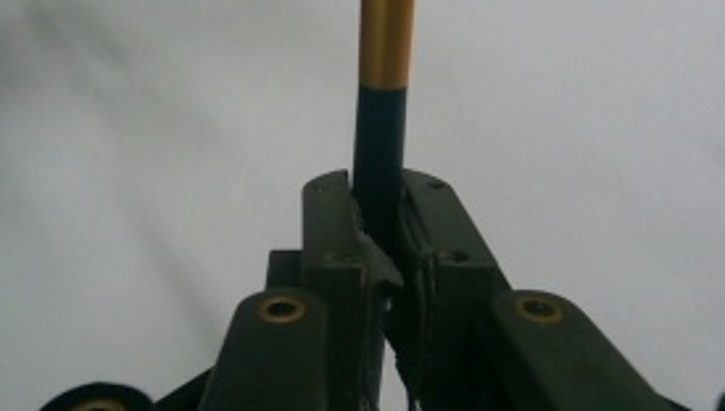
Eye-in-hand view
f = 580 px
I want to know how far the point at column 702, row 177 is from the camera.
24.0 cm
I want to know how far the point at column 634, row 346 is from the camera.
20.2 cm
I want to know how far the point at column 40, row 283 is from the camera.
22.0 cm
I want to know how far the point at column 615, row 270 is from the camera.
21.8 cm
I want to know how far the point at column 441, row 354 is from the camera.
8.0 cm
I want to know how far the point at column 246, row 320 is from the camera.
7.0 cm
